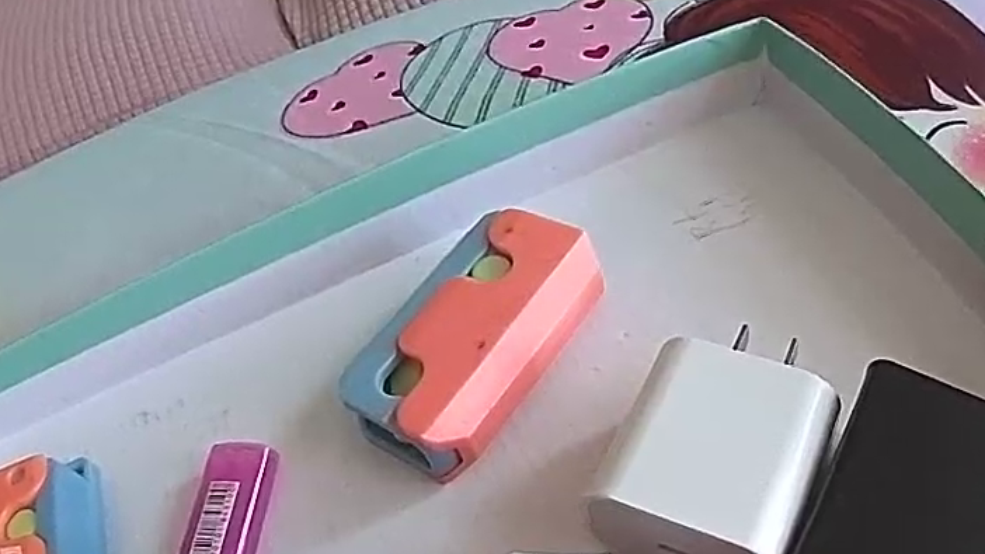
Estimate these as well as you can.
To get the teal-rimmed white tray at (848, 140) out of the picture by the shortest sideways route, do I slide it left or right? right
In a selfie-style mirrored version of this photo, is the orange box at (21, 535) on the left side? no
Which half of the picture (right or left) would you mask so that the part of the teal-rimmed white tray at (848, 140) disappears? right
